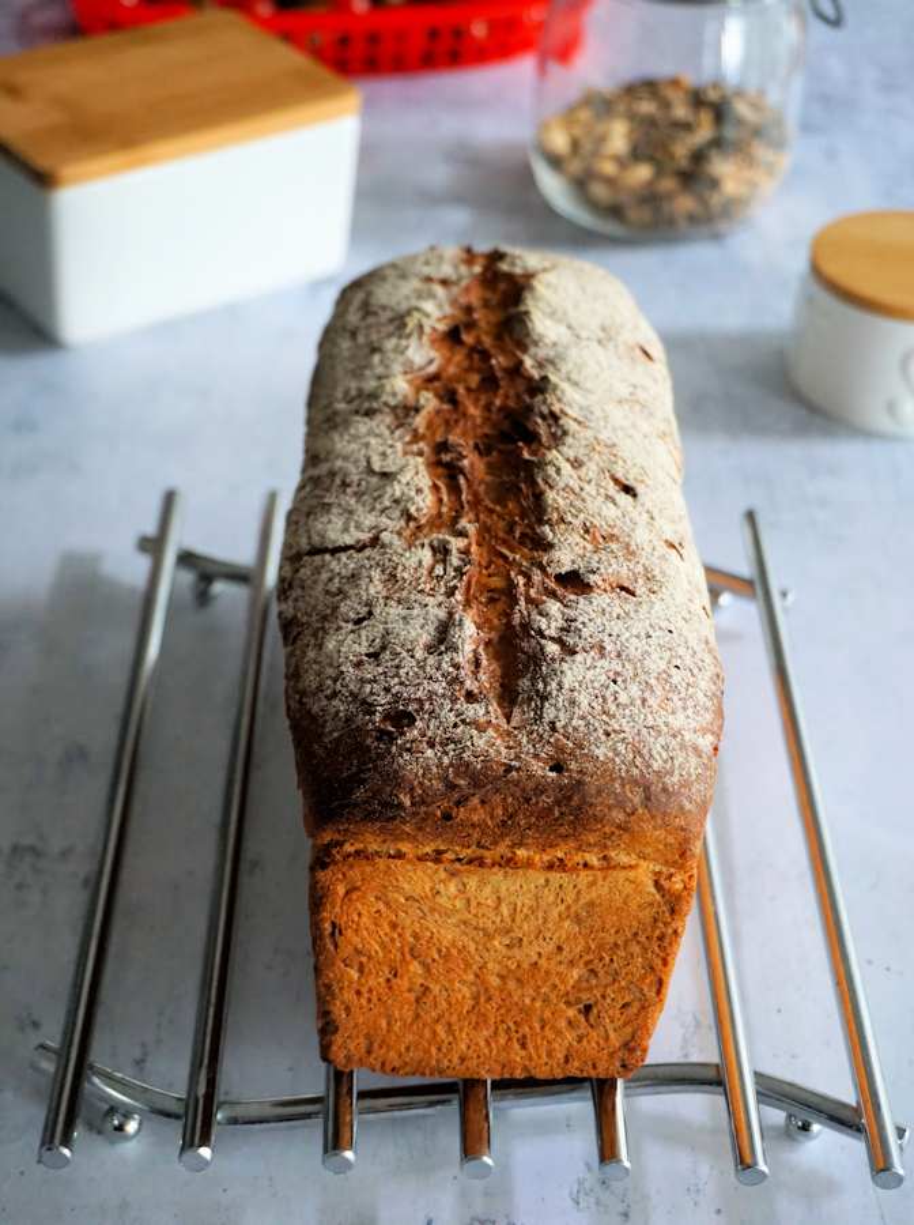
<question>camera to the rack wire leg located at (827, 886) distance pls
No need to be exact.</question>
<answer>581 mm</answer>
<question>camera to the spot at pixel (491, 513) distance pls
No need to be exact.</question>
<answer>574 mm</answer>
<question>camera to the spot at pixel (535, 807) distance pls
No need to be exact.</question>
<answer>511 mm</answer>
<question>camera to the spot at pixel (403, 786) distance pls
No need to be exact.</question>
<answer>511 mm</answer>
<question>camera to the spot at pixel (380, 879) distance pls
No need to be exact.</question>
<answer>520 mm</answer>
<question>Determine the distance from the rack wire leg located at (827, 886) to the spot at pixel (491, 513). No need to be exact.</question>
<answer>126 mm</answer>
